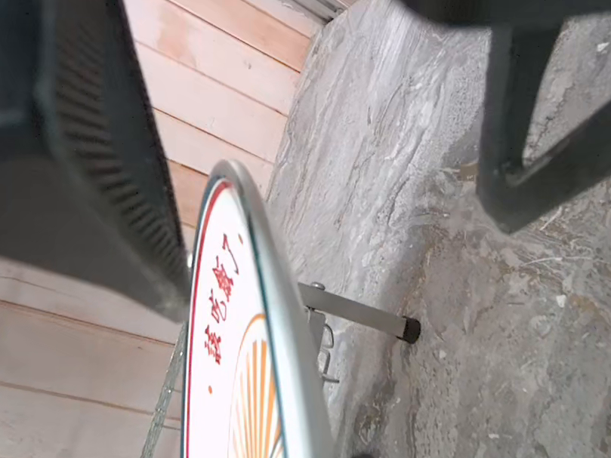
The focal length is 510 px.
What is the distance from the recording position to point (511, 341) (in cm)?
28.1

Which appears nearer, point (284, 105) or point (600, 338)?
point (600, 338)

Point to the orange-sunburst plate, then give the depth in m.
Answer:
(233, 356), 0.169 m

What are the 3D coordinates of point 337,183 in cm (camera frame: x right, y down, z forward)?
(3.4, -4.4, 51.9)

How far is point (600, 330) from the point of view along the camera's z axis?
0.240m

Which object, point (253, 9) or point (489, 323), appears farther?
point (253, 9)

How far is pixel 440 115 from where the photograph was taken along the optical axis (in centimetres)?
40.1

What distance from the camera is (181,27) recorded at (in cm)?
67.0

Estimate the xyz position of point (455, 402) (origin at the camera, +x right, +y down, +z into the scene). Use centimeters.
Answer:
(9.0, 9.5, 30.3)

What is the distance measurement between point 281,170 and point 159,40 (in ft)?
0.731

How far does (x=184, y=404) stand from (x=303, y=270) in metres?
0.313

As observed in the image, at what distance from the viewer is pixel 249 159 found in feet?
2.313

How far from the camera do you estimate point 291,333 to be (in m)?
0.086

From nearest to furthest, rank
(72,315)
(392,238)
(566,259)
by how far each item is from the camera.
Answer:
(566,259)
(392,238)
(72,315)

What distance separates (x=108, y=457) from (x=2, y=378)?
143 mm

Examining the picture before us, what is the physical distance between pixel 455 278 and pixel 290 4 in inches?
21.35

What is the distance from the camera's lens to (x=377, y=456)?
34.7cm

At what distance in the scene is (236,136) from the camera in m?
0.697
